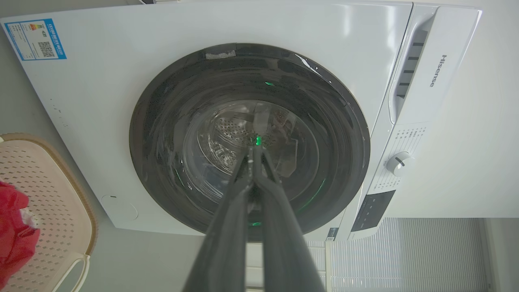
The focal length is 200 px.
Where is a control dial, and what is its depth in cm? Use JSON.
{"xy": [400, 163], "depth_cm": 46.5}
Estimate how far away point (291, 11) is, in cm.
31.9
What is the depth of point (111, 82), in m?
0.40
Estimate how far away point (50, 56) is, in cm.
38.7
